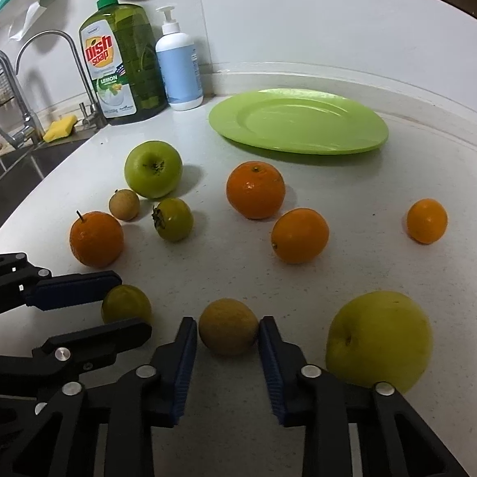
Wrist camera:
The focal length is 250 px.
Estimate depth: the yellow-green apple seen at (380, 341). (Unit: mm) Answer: About 77 millimetres.
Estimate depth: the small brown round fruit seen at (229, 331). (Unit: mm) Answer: About 109 millimetres.
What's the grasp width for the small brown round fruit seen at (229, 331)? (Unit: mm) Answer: 27 millimetres
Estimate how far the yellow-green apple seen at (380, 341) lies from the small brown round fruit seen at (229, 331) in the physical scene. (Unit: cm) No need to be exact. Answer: I'd say 6 centimetres.
